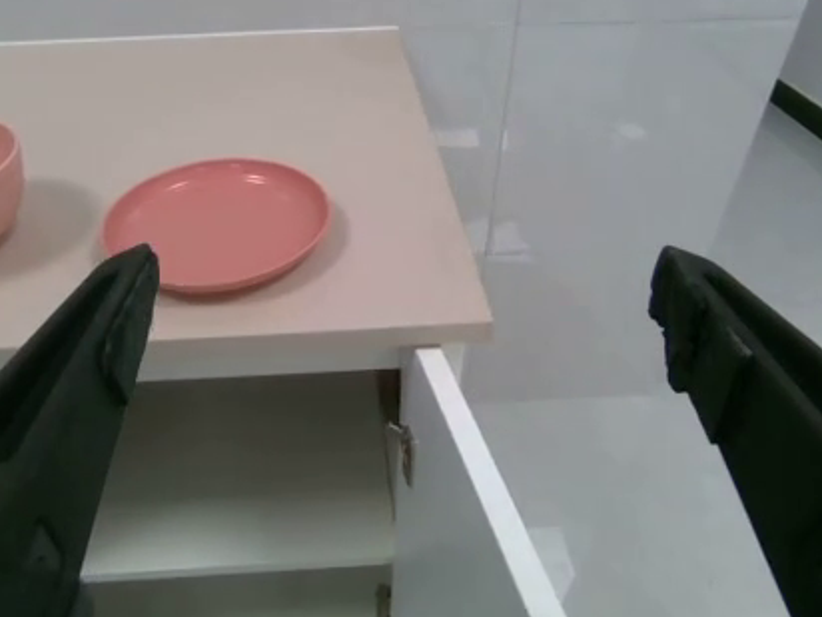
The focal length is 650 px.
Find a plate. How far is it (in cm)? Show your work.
Location: (218, 222)
Endpoints: (103, 244), (332, 212)
Size in the image = sqrt((332 - 103)^2 + (244 - 212)^2) = 231 px
Actual size: about 16.8 cm
Distance from the camera = focal length * actual size / size in the image = 650 * 16.8 / 231 = 47.3 cm
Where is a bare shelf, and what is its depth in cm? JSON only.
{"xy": [236, 510], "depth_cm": 70.5}
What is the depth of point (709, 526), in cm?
108.5
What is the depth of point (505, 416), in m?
1.26
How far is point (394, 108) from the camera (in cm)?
66.4
